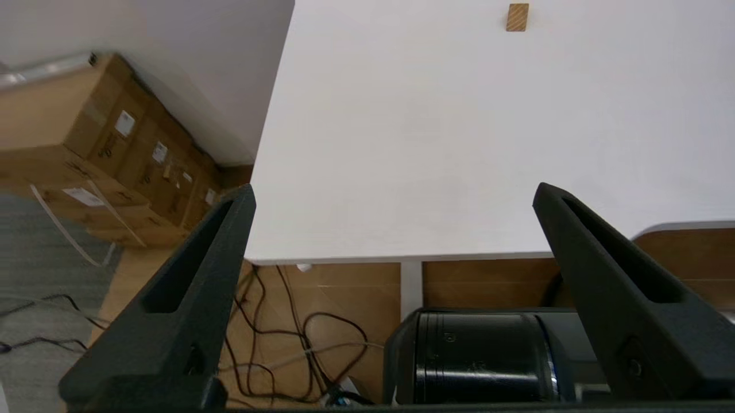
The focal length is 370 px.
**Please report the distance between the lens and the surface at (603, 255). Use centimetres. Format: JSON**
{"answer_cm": 8.9}

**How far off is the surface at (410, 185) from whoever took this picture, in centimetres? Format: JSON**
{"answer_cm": 42.2}

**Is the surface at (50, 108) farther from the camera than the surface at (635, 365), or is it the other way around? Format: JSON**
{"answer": "surface at (50, 108)"}

